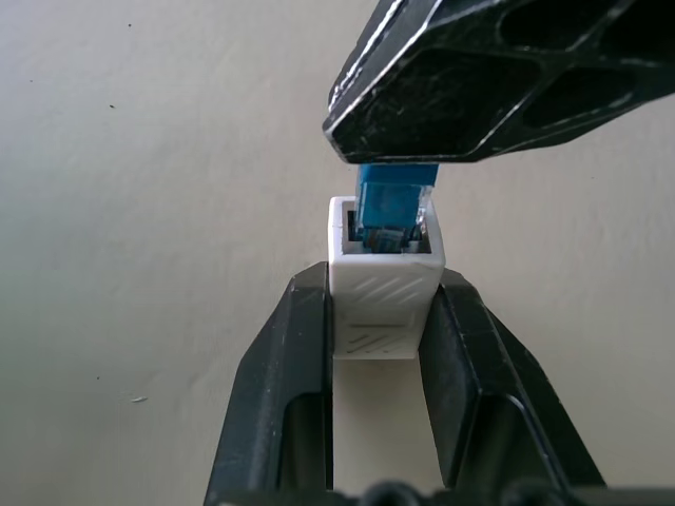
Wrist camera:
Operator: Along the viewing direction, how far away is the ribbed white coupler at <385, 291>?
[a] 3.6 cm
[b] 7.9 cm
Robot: b
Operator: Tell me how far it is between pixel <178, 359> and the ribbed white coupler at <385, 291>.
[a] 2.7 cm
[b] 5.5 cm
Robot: b
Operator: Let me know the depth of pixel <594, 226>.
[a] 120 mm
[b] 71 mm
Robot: a
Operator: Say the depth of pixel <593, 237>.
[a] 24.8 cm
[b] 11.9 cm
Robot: b
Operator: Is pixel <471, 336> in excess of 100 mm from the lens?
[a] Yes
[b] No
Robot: b
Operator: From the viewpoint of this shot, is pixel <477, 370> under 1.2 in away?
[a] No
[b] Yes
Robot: a
